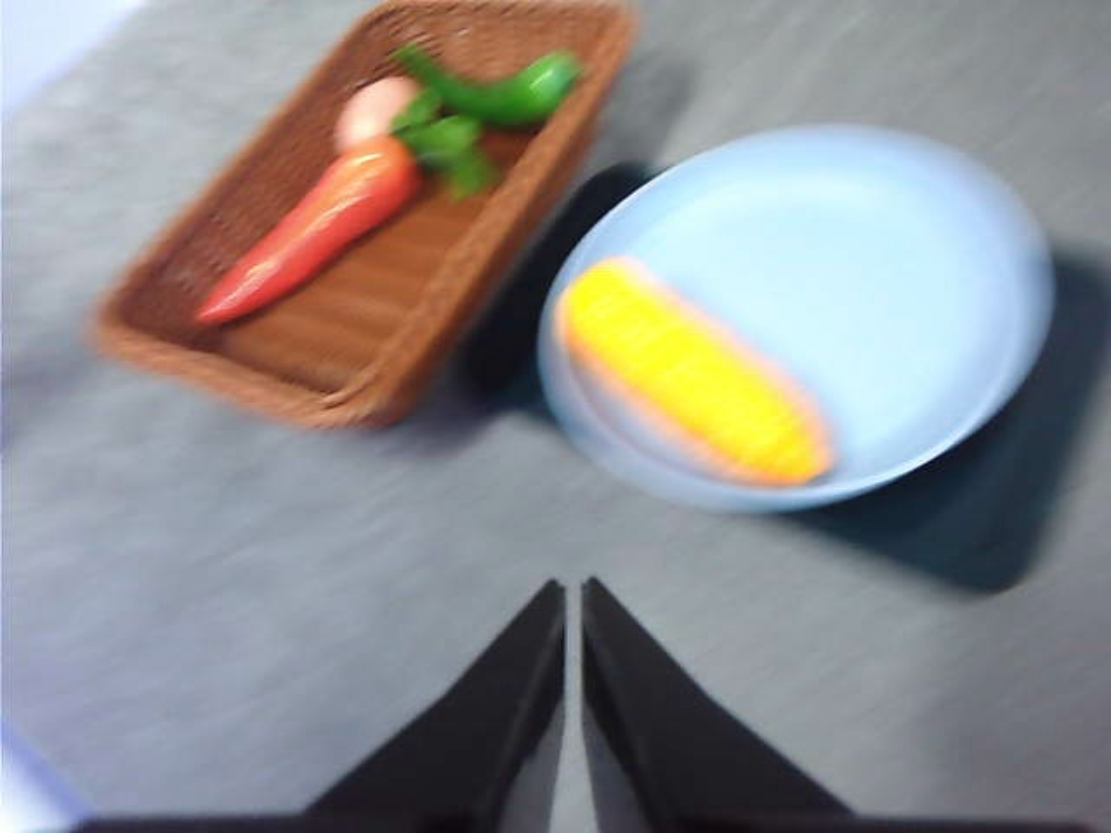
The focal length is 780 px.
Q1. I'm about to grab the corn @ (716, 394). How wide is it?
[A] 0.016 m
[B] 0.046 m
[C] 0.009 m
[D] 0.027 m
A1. B

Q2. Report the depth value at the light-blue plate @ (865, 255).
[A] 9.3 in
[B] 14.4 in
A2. B

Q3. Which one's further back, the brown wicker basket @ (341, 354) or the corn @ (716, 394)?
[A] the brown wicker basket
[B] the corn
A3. A

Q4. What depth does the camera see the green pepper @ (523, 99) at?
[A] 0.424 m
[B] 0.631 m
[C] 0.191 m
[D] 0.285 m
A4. A

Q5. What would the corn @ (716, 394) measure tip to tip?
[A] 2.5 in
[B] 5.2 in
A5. B

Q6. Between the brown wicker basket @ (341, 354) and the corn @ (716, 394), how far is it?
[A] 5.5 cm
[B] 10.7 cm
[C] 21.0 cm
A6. C

